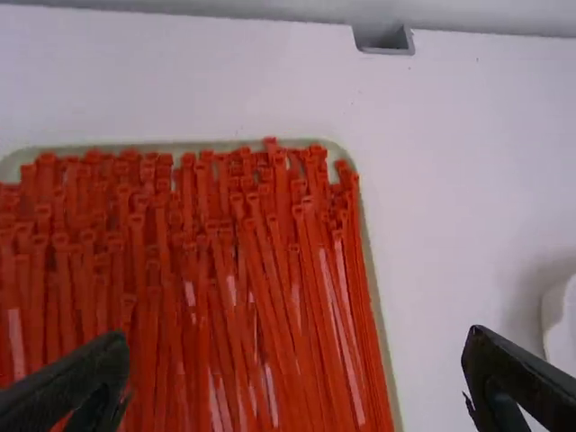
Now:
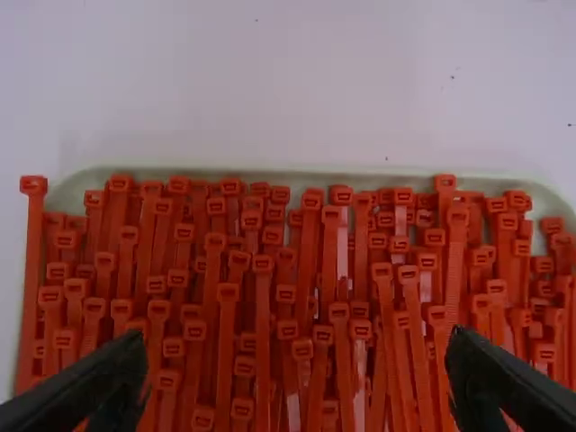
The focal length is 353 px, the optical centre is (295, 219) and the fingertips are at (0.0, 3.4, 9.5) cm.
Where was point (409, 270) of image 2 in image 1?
[253, 195]
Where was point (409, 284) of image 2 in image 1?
[253, 204]
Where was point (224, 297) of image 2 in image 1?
[134, 223]
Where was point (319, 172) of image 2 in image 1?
[191, 142]
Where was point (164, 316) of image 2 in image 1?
[92, 239]
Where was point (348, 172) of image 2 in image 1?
[210, 141]
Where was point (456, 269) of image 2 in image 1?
[282, 192]
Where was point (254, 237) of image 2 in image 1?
[150, 185]
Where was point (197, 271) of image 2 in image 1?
[112, 210]
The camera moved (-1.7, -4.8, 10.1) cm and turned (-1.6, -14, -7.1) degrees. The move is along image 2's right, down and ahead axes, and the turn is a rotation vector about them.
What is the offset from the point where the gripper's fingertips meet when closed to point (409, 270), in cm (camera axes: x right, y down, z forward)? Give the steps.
In image 1: (253, 195)
Lens distortion: small
With the camera's turn undone = (253, 195) rotated by (1.6, 14, 7.1) degrees = (343, 185)
Disparity in y = 185 - 270 = -85 px
Pixels from centre = 185 - 219 = -34 px
Depth = (focal length * move down - pixels from centre * move ahead) / disparity = (353 * (-4.8) - (-34) * 10.1) / (-85) = (-1694.4 - (-343.4)) / (-85) = -1351 / (-85) = 15.9 cm
Right of the camera = (x - centre x) * depth / focal length = (409 - 295) * 15.9 / 353 = 5.1 cm
Down from the camera = (y - centre y) * depth / focal length = (270 - 219) * 15.9 / 353 = 2.3 cm
From the fingertips = (right, down, depth) - fingertips = (5.1, 2.3, 15.9) - (0.0, 3.4, 9.5) = (5.1, -1.1, 6.4) cm
If I closed now, would that point be between the fingertips? no
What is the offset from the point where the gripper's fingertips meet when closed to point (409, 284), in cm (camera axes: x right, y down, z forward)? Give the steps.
In image 1: (253, 204)
Lens distortion: small
With the camera's turn undone = (253, 204) rotated by (1.6, 14, 7.1) degrees = (342, 194)
Disparity in y = 194 - 284 = -90 px
Pixels from centre = 194 - 219 = -25 px
Depth = (focal length * move down - pixels from centre * move ahead) / disparity = (353 * (-4.8) - (-25) * 10.1) / (-90) = (-1694.4 - (-252.5)) / (-90) = -1441.9 / (-90) = 16.0 cm
Right of the camera = (x - centre x) * depth / focal length = (409 - 295) * 16.0 / 353 = 5.2 cm
Down from the camera = (y - centre y) * depth / focal length = (284 - 219) * 16.0 / 353 = 2.9 cm
From the fingertips = (right, down, depth) - fingertips = (5.2, 2.9, 16.0) - (0.0, 3.4, 9.5) = (5.2, -0.5, 6.5) cm
If I closed now, would that point be between the fingertips? no
